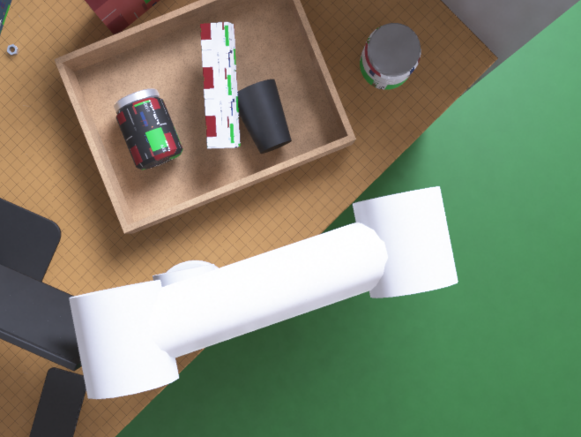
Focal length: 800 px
Q1. What's the range from the camera to the box seen at (219, 85)?
(a) 1.25 m
(b) 0.81 m
(c) 0.53 m
A1. a

Q2. Q: distance between pixel (548, 381) and the box seen at (219, 85)?
(a) 1.37 m
(b) 2.96 m
(c) 0.63 m
A2. a

Q3. How far is the cup seen at (264, 116) from where the picture was taken?
(a) 1.28 m
(b) 0.79 m
A3. a

Q4. How far is the jar seen at (390, 56) from me, looking through this camera?
(a) 0.72 m
(b) 0.42 m
(c) 0.24 m
(d) 1.25 m
A4. d

Q5. What's the distance from my viewpoint to pixel (156, 10)?
(a) 5.83 m
(b) 1.36 m
(c) 2.82 m
A5. b

Q6. Is pixel (508, 20) more distant from the camera than 3 m?
(a) Yes
(b) No
A6. b

Q7. Quick one: depth of pixel (299, 418)?
(a) 2.14 m
(b) 1.13 m
A7. a

Q8. From where this photo was taken, how far away is pixel (122, 273)?
(a) 0.70 m
(b) 1.35 m
A8. b

